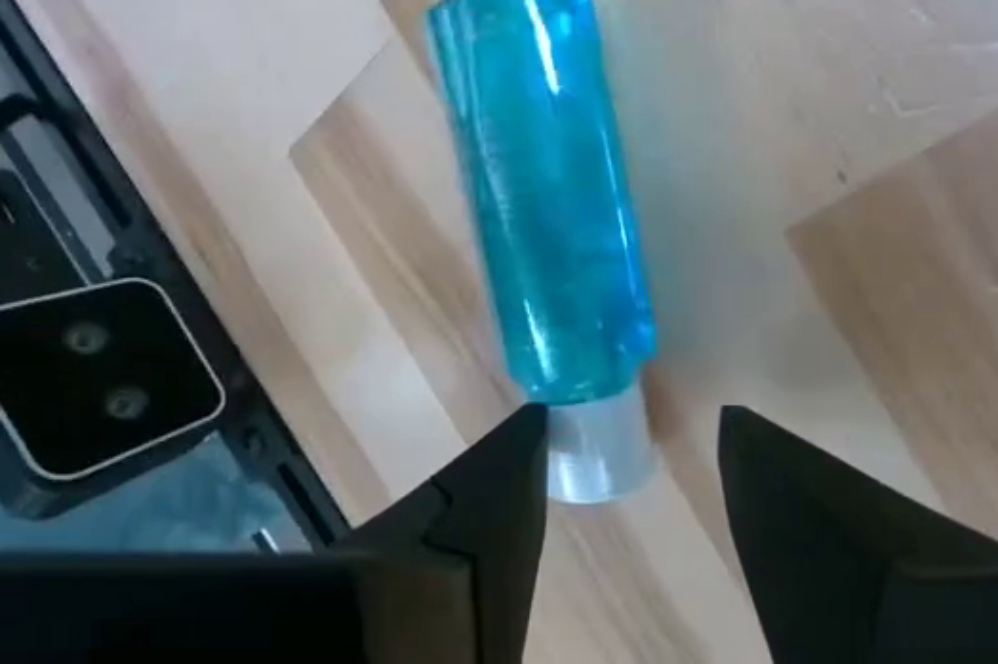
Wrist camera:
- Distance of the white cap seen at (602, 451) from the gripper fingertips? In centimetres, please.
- 0.8 cm.
